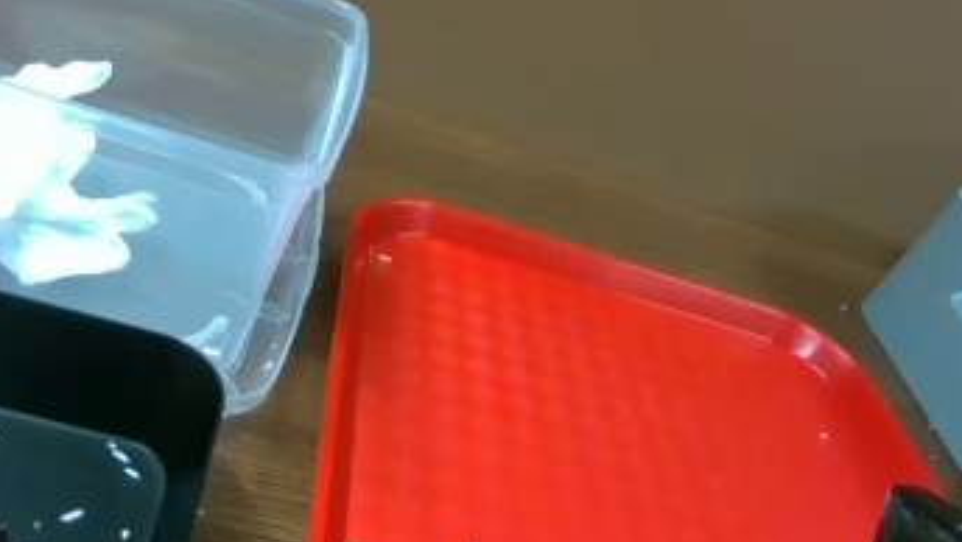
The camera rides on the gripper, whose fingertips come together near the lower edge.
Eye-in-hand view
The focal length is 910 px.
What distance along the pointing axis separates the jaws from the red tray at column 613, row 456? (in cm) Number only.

23.0

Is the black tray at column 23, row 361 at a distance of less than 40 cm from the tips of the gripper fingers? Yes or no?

yes

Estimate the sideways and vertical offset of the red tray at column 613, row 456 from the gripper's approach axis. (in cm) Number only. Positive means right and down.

7.5, 19.1

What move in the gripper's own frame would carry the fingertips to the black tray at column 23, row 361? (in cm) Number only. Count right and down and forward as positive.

-13.2, 9.8, 16.8

